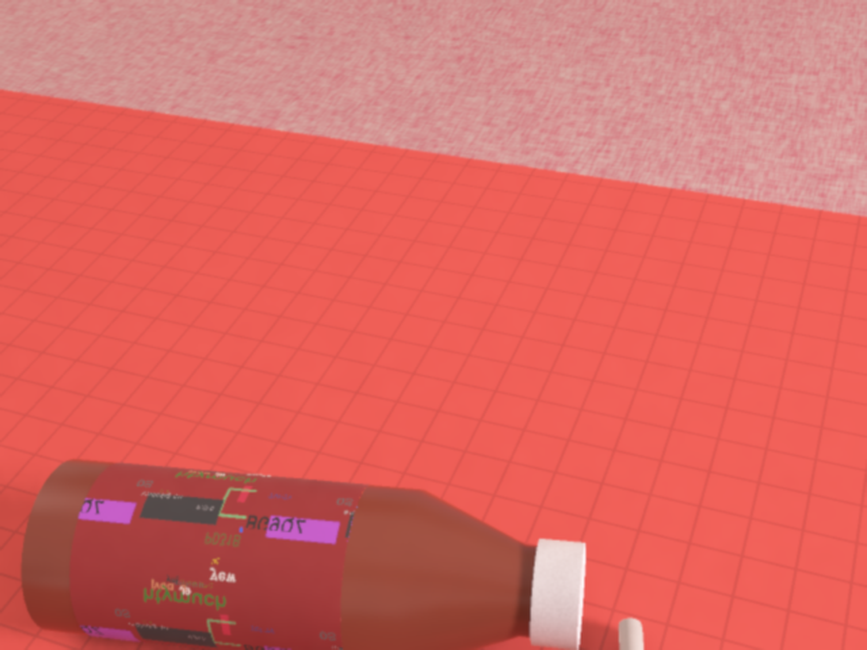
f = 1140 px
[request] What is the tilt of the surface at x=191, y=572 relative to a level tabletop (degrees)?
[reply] 47
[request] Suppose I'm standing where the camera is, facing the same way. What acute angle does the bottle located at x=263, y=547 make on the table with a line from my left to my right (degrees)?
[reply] 10
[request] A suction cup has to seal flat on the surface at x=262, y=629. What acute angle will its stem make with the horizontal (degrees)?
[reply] 10
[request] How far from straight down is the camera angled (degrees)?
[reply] 51
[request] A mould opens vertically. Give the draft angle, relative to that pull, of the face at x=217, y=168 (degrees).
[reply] 90
